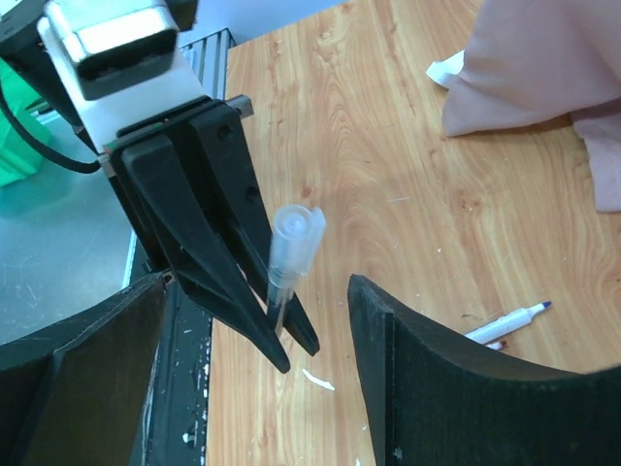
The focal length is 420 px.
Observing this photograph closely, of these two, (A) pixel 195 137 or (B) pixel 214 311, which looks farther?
(B) pixel 214 311

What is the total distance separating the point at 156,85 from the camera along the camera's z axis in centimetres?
18.4

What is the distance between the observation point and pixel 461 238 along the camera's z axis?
39.4 centimetres

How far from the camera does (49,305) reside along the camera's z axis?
0.523 metres

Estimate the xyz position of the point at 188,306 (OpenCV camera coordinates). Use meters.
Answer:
(-0.136, 0.081, 0.454)

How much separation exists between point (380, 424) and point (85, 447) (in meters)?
0.065

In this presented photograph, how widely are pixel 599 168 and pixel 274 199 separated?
309mm

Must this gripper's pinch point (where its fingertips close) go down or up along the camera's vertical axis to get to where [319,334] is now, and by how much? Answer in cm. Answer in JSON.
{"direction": "down", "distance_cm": 7.5}

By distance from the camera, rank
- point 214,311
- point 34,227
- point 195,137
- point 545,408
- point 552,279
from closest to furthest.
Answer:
point 545,408 < point 195,137 < point 214,311 < point 552,279 < point 34,227

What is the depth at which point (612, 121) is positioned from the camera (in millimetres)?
397

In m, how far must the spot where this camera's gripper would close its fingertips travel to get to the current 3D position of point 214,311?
0.083

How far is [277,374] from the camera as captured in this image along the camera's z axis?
38.4 centimetres

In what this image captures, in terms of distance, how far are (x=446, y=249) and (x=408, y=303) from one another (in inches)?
2.46

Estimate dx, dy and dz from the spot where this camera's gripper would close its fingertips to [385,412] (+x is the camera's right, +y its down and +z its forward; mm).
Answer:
(37, 22, -51)

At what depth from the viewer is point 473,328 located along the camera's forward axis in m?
0.352

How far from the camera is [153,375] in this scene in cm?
41.8

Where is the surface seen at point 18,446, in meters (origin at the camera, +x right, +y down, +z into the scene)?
(-0.044, 0.033, 0.059)

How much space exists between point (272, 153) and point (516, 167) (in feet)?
0.899

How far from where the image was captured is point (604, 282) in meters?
0.340

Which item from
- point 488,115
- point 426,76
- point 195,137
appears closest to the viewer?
point 195,137

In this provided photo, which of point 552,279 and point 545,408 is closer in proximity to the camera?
point 545,408

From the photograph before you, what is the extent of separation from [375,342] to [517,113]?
36.2cm

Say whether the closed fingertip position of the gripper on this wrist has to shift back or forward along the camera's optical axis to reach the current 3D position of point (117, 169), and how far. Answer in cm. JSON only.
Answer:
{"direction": "forward", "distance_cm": 3.6}

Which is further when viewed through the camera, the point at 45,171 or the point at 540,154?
the point at 45,171

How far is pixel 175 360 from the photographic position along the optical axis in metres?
0.424

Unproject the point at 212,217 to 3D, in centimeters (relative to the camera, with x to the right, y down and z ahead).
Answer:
(-4.9, -0.8, 20.7)

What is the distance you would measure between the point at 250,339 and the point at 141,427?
10.25 inches
